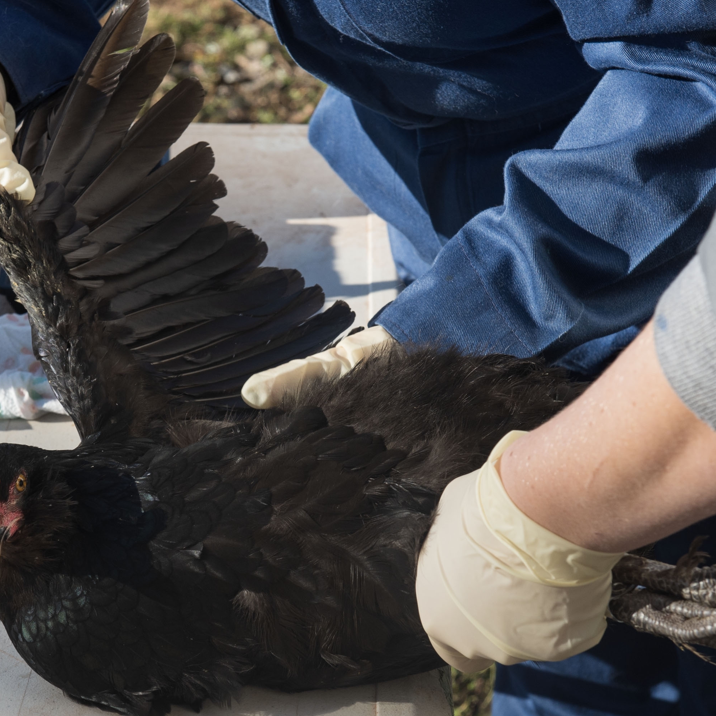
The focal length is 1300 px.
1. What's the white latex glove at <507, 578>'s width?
About 4.2 inches, judging by the image.
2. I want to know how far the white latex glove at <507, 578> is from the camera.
The white latex glove at <507, 578> sits about 26.3 inches away.
